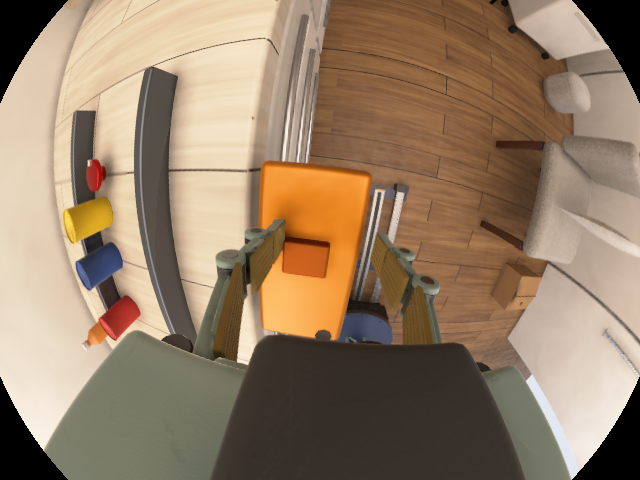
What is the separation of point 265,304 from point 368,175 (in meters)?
0.21

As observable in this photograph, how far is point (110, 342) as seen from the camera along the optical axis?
1.589 ft

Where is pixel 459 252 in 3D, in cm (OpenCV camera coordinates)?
(92.8, 8.3, 118.1)

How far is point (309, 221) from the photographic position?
0.22 m

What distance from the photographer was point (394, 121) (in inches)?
37.16

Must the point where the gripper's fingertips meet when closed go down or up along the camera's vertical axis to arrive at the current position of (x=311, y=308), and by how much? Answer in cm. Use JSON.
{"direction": "down", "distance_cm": 8.2}

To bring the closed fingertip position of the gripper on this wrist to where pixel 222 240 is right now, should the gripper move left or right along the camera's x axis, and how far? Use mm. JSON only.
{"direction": "left", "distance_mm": 143}

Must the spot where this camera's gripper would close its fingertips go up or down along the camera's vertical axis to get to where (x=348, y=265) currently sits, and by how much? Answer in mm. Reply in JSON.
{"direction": "down", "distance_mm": 22}

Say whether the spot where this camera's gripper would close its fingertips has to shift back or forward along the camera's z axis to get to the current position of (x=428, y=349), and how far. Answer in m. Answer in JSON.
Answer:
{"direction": "back", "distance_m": 0.182}

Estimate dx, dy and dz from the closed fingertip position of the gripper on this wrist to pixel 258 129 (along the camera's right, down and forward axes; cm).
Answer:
(-8.5, -14.5, 2.2)

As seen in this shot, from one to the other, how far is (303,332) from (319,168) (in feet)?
0.73

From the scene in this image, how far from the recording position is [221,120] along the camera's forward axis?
210mm

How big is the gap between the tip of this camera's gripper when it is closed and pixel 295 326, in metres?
0.14

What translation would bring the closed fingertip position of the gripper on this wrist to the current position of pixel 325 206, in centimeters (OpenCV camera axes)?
(-0.3, -4.3, 1.1)

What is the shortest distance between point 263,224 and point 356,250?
0.354 ft

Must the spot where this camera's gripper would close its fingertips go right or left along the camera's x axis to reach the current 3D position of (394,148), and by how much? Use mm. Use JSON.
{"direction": "right", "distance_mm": 388}

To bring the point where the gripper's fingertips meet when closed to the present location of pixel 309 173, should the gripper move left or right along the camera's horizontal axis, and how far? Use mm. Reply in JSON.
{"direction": "left", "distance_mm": 20}

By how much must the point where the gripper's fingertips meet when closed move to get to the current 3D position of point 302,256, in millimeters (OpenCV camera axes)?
(-28, 10, 16)

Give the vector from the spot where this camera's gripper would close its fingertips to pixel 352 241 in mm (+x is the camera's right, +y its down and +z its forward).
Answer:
(26, -6, 23)

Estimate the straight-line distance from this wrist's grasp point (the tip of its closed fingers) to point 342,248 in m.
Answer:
0.03
